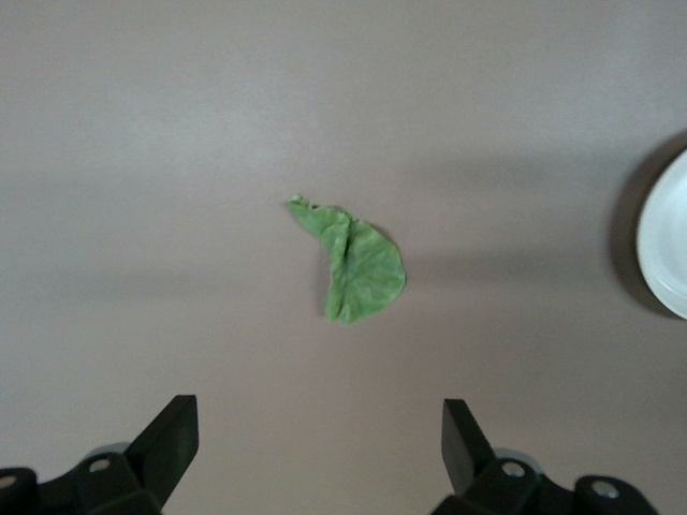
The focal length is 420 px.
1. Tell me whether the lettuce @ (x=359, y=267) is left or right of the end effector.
With the gripper as reference, the lettuce @ (x=359, y=267) sits to the right.
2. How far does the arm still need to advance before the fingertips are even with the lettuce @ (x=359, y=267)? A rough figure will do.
In the pointing direction, the distance still to close between the jaws and the lettuce @ (x=359, y=267) is 27 centimetres.
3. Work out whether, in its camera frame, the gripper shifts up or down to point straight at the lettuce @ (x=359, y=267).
In image space, the end effector points at the lettuce @ (x=359, y=267) after moving up.
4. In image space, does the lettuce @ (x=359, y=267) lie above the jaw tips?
Yes.
